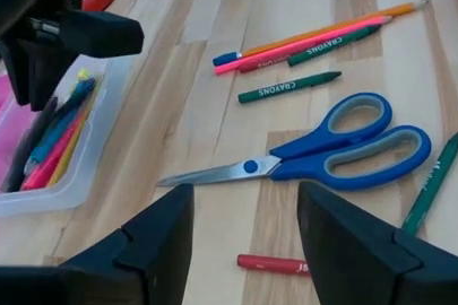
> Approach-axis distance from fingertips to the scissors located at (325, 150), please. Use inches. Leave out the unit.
6
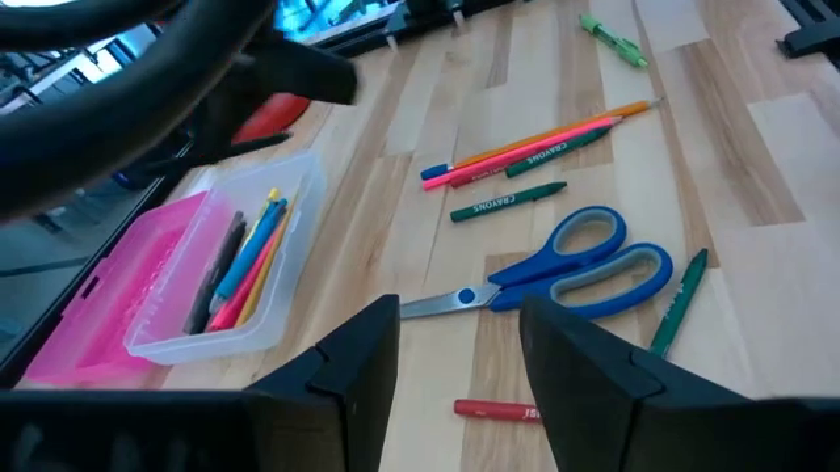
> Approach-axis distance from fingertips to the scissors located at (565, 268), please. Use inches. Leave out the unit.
5
